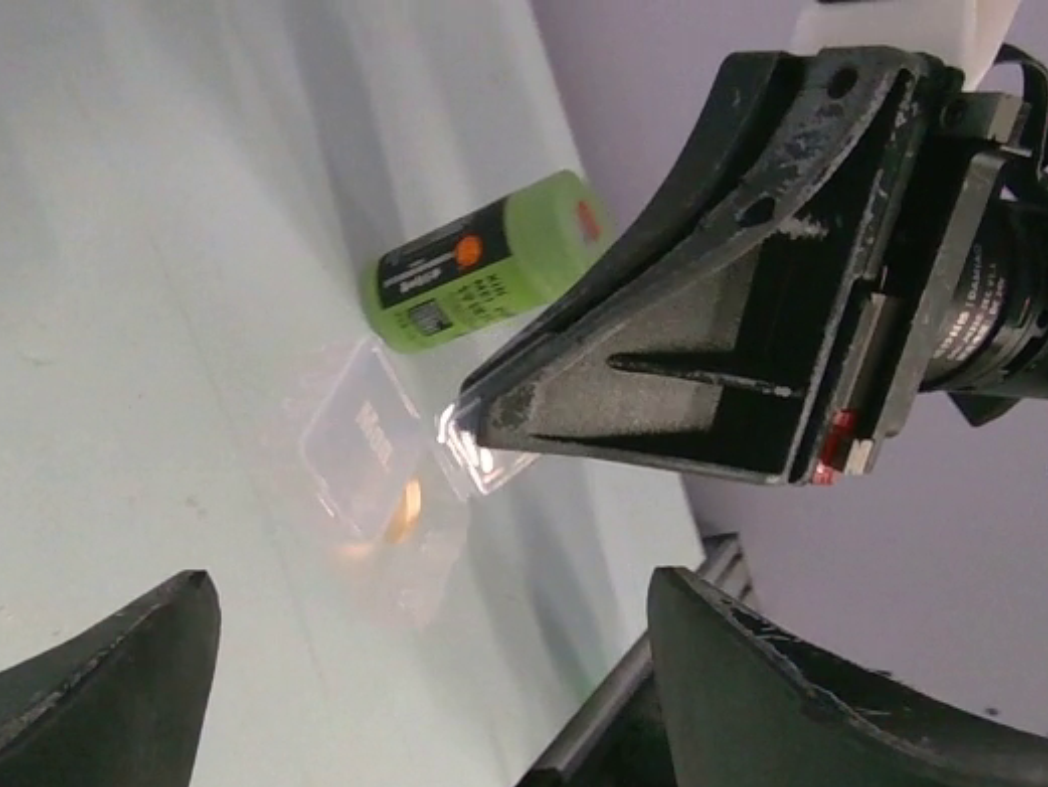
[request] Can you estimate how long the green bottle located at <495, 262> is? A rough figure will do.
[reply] about 117 mm
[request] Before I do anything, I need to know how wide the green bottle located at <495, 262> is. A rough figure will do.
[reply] about 48 mm
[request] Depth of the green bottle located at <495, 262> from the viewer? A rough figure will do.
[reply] about 365 mm
